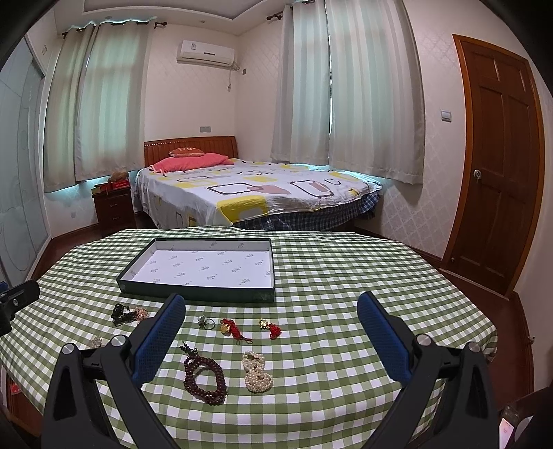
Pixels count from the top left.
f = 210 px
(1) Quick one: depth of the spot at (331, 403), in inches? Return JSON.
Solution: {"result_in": 7.4}
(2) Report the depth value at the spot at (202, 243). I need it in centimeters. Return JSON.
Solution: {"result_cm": 54.7}
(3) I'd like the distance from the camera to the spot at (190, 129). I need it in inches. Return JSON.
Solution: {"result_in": 97.3}
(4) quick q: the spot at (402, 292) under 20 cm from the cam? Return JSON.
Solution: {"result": false}
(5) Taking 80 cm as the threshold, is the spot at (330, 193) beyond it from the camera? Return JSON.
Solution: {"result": true}
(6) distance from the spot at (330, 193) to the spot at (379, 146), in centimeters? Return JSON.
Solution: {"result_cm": 71.3}
